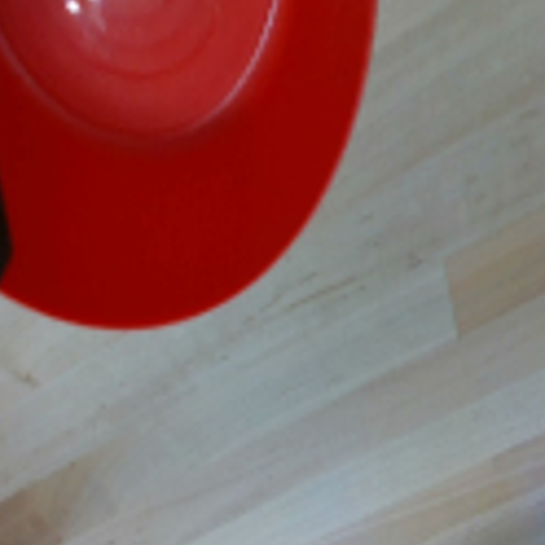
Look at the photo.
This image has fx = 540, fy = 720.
**How far is the point at <345, 287> from the bowl at <156, 125> in cm? Tell me briefly.**
They're about 9.2 cm apart.

**Along the viewing direction, how far away is the point at <98, 362> in cm? Tell me briefly.**
That's 22.4 cm.

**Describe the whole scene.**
A shiny, rounded red object with a wide rim and a recessed centre fills the upper left, partly cut off by the frame. It is seen against a pale wooden surface made of strips, with a small dark shape at the left edge.

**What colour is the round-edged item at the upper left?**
Bright red

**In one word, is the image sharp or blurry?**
Blurry

